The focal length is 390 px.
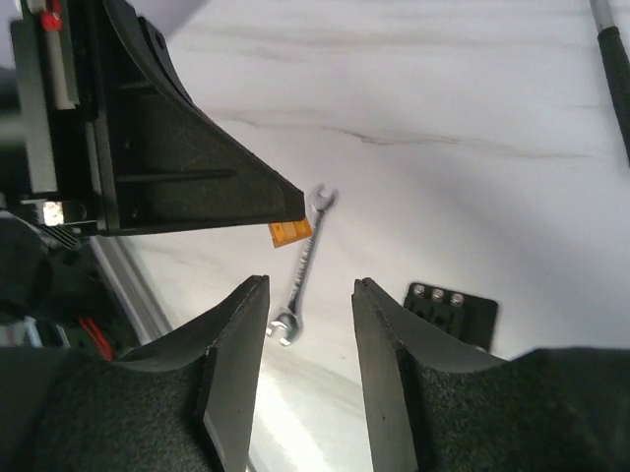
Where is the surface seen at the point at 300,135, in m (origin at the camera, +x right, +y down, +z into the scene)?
(-0.019, -0.114, 0.426)

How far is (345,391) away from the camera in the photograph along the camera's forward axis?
1.034ft

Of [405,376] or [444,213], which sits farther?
[444,213]

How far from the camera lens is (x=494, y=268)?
308mm

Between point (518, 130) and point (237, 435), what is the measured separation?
0.347 meters

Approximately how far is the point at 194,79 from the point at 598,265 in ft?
1.679

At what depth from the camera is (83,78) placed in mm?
150

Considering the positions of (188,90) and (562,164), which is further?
(188,90)

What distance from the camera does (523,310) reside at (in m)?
0.291

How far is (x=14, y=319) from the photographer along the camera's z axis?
1.196 ft

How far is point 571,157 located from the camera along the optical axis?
0.317 m

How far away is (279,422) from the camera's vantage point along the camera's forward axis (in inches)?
12.79

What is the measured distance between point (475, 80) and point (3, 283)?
0.470m

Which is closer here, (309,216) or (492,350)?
(492,350)

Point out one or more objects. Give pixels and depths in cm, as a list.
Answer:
- small orange fuse (288, 232): 17.9 cm

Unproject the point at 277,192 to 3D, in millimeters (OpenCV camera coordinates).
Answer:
(-18, -21, 172)

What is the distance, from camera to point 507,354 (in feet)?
0.934
